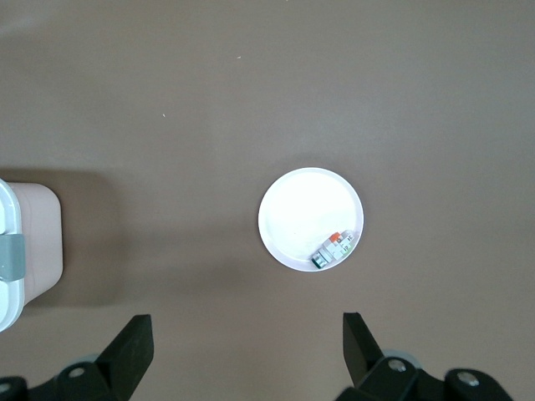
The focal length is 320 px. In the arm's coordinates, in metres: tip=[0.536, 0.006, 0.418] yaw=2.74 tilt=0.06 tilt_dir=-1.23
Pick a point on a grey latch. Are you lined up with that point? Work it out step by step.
Grey latch: pixel (12, 244)
Spot straight below the gripper: (270, 218)
Error right in the picture ≈ -0.349 m
Error up in the picture ≈ -0.013 m
Picture right, in the arm's axes = (cos(yaw), sin(yaw)) = (cos(2.74), sin(2.74)) = (-0.920, 0.391)
Picture up, in the arm's axes = (-sin(yaw), cos(yaw)) = (-0.391, -0.920)
Move = error right × picture right + error up × picture up = -0.349 × (-0.920, 0.391) + (-0.013) × (-0.391, -0.920) = (0.326, -0.124) m
New position = tip + move = (0.536, 0.006) + (0.326, -0.124) = (0.862, -0.118) m
Length of the move = √(0.326² + (-0.124)²) = 0.349 m
Lined up (within 0.02 m)? 0.349 ≥ 0.02, so no
